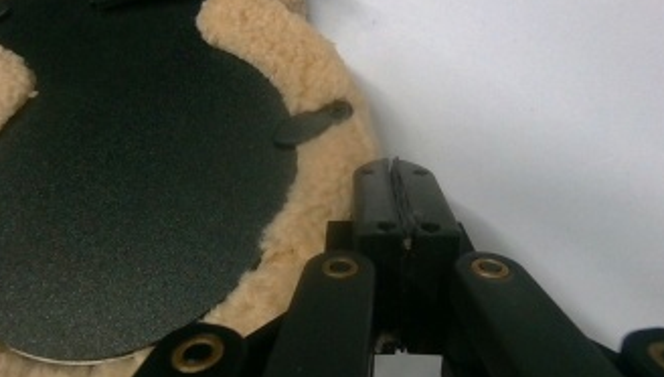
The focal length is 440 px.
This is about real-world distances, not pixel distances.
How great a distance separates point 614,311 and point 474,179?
0.047 m

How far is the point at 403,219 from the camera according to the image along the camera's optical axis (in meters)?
0.082

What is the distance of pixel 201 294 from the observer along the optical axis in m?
0.100

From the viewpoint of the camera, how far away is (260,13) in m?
0.156

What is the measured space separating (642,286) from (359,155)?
3.05 inches

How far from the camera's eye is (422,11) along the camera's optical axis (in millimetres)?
158

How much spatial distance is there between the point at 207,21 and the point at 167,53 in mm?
19

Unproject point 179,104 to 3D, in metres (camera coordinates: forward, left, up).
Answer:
(0.146, 0.050, 0.028)

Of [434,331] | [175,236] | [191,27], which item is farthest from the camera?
[191,27]

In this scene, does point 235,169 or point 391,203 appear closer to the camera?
point 391,203

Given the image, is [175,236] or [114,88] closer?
[175,236]

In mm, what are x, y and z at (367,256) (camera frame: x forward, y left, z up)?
(79, -6, -12)

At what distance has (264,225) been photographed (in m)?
0.109

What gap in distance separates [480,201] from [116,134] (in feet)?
0.376

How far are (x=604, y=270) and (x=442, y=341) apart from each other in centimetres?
5.7

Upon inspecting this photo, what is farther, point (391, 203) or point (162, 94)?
point (162, 94)

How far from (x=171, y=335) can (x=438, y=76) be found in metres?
0.116

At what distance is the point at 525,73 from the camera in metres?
0.139

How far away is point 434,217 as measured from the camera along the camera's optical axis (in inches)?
3.20

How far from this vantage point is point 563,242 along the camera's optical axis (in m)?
0.114

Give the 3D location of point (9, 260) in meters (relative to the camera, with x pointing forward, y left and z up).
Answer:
(0.117, 0.084, -0.019)

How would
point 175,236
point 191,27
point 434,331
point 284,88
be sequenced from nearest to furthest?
point 434,331
point 175,236
point 284,88
point 191,27

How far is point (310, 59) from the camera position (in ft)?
0.456
